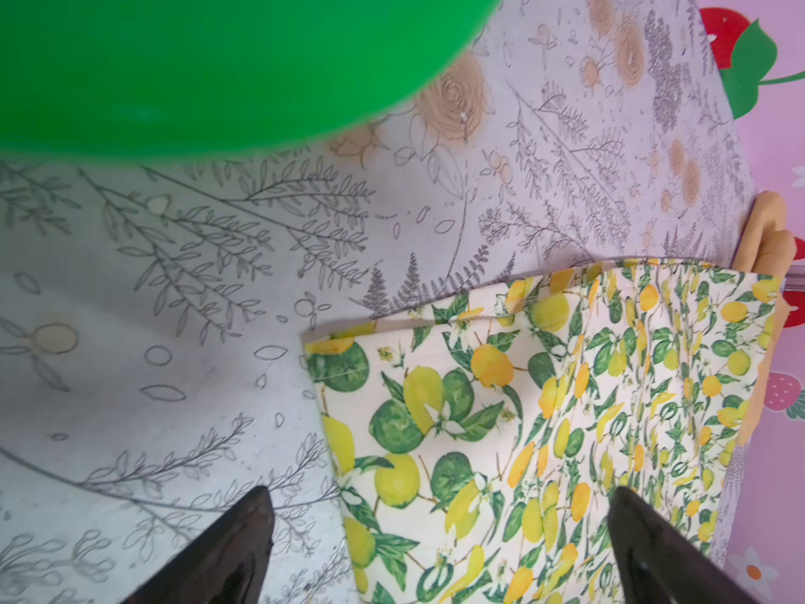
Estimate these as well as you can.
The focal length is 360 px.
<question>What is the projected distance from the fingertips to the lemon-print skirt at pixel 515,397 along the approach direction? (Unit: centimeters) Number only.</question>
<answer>7.4</answer>
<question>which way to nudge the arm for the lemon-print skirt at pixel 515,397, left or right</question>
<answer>right</answer>
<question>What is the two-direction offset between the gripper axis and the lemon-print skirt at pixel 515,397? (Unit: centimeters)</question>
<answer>3.5 to the right, then 3.4 down</answer>
